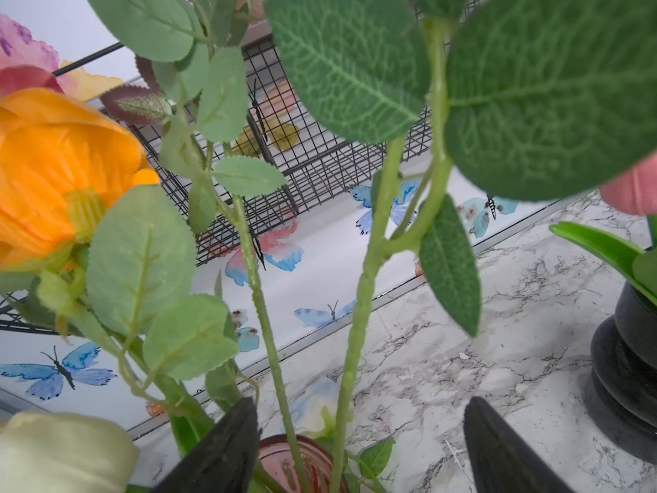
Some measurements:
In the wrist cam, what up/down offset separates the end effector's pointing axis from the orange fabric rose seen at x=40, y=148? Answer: 7.4 centimeters up
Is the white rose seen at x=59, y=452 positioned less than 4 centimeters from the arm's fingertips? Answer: No
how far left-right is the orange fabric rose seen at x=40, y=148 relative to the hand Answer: 11.4 centimeters left
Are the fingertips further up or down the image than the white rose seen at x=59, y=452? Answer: Up
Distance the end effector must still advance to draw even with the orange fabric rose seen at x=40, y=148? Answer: Approx. 4.3 centimeters
